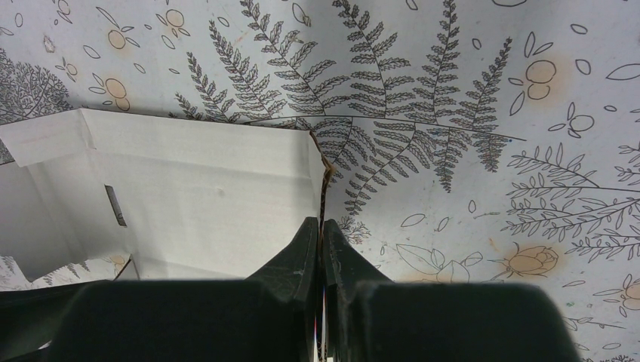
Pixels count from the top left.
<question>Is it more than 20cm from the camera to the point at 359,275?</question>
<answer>no</answer>
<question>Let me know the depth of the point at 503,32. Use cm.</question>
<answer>The depth of the point at 503,32 is 10.6cm.</answer>
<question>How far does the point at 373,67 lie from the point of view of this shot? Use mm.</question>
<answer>The estimated depth of the point at 373,67 from the camera is 123mm.</answer>
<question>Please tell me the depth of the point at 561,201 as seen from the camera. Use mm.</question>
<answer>In this image, the depth of the point at 561,201 is roughly 129mm.</answer>
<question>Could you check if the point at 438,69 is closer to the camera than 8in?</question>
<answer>yes</answer>
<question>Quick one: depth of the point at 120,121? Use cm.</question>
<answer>The point at 120,121 is at a depth of 16.4cm.</answer>
